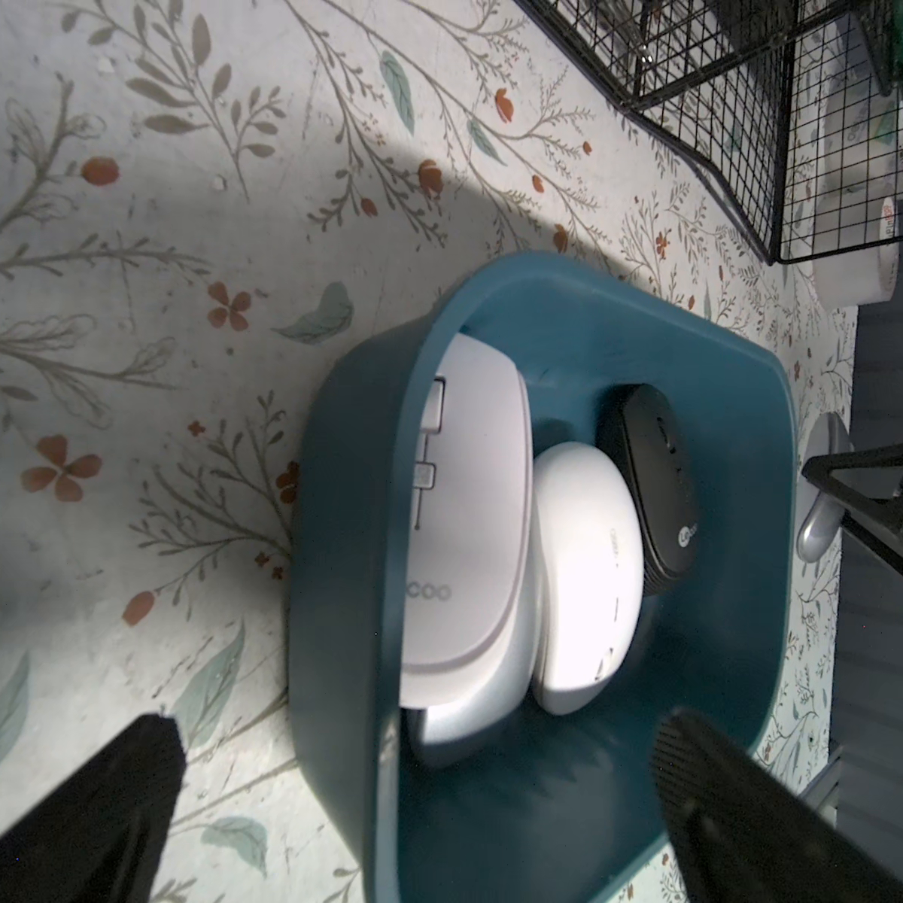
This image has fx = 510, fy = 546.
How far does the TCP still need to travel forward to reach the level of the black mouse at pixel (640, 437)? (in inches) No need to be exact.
Approx. 6 inches.

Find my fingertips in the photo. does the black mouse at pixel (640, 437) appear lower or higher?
Higher.

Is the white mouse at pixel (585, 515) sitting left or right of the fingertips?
Right.

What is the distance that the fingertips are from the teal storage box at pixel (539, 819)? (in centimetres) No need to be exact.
Approx. 10 centimetres.

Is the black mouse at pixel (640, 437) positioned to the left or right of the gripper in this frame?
Right.

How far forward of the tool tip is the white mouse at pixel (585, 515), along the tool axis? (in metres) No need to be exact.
Approx. 0.10 metres.

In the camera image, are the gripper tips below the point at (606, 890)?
No.

